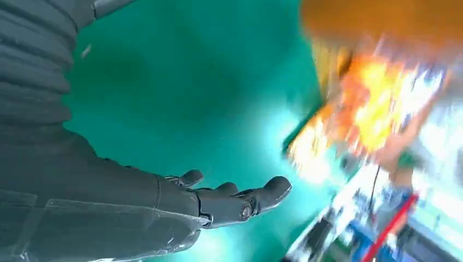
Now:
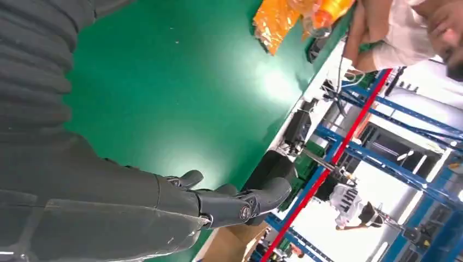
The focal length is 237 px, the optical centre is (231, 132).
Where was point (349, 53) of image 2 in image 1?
[388, 163]
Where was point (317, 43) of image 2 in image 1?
[352, 158]
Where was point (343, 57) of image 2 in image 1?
[378, 170]
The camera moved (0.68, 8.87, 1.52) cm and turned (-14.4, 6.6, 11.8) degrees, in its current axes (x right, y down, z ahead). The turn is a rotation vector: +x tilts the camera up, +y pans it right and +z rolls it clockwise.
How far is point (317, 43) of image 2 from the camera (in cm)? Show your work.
Same point in image 1: (352, 158)
Lens distortion: small
With the camera's turn undone = (352, 158) rotated by (14.4, -6.6, -11.8) degrees = (318, 77)
Disparity in y = 77 - 43 = 34 px
Pixels from centre = 77 - 132 = -55 px
Depth = (focal length * move down - pixels from centre * move ahead) / disparity = (237 * 8.87 - (-55) * 1.52) / 34 = (2102.19 - (-83.6)) / 34 = 2185.79 / 34 = 64.3 cm
